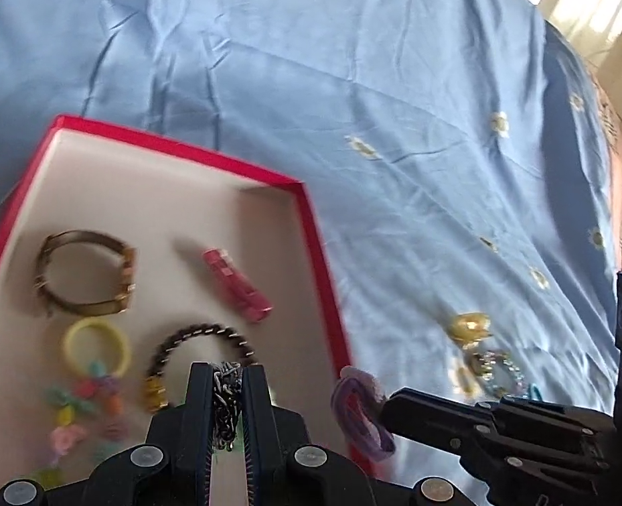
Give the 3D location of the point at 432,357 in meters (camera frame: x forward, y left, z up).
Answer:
(0.330, -0.104, -0.085)

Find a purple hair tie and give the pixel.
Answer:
[358, 401]

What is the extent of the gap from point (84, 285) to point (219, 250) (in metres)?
0.095

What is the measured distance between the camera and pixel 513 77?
68.4 cm

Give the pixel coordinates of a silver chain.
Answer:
(225, 401)

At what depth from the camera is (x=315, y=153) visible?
445mm

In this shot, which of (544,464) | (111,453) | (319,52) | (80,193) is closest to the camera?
(544,464)

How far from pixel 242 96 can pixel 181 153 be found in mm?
186

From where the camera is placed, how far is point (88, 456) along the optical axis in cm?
15.1

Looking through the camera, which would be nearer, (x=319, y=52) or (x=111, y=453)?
(x=111, y=453)

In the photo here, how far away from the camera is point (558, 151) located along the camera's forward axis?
74.6cm

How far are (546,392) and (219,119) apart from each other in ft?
1.476

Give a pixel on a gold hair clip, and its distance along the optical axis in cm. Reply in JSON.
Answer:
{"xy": [469, 327], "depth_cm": 36.1}

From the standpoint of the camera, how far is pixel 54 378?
0.168 metres

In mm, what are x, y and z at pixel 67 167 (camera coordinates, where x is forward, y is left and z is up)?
(256, 172, 64)

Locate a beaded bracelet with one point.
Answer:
(496, 370)

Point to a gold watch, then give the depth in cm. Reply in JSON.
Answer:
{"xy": [86, 273], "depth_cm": 21.6}

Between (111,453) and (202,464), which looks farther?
(111,453)

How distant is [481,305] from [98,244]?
37.4 centimetres

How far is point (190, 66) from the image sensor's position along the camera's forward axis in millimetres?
440

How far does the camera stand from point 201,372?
0.108 metres

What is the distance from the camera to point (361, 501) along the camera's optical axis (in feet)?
0.219

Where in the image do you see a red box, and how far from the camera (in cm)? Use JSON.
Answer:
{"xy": [309, 230], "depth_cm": 32.6}
